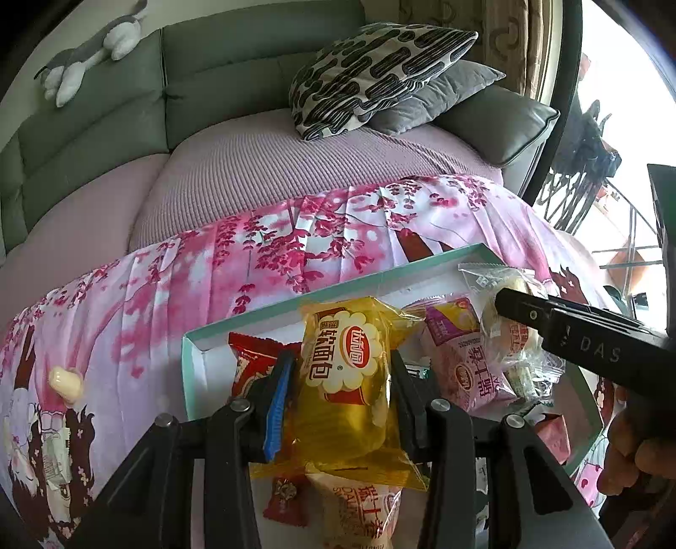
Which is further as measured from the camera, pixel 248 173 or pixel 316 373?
pixel 248 173

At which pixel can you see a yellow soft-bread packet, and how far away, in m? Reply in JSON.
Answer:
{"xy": [347, 380], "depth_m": 0.093}

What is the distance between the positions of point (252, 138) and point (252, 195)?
0.719 ft

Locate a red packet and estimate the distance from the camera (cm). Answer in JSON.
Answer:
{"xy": [249, 359], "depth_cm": 14.0}

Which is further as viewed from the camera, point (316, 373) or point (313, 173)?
point (313, 173)

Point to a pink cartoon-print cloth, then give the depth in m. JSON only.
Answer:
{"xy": [296, 249], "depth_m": 0.263}

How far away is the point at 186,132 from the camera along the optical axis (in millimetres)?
613

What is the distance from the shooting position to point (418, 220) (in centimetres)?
29.9

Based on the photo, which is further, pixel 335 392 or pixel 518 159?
pixel 518 159

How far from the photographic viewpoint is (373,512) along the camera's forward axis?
9.8cm

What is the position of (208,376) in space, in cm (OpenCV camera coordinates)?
(-10.3, 6.8, 18.3)

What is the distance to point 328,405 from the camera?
8.8cm

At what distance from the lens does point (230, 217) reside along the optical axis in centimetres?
30.9

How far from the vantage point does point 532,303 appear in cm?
12.1

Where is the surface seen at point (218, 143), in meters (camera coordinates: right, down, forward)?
(-0.266, -0.332, 0.473)

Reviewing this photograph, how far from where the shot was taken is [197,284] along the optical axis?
236 mm

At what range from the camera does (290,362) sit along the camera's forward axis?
10.6 cm

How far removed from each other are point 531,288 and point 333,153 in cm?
37.0

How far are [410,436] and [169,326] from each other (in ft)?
0.752

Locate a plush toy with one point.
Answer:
(97, 47)

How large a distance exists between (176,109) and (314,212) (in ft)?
2.395

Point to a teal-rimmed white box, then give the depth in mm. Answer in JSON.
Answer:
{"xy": [338, 292], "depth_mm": 207}

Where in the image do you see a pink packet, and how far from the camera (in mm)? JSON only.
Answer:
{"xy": [469, 359], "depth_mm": 150}
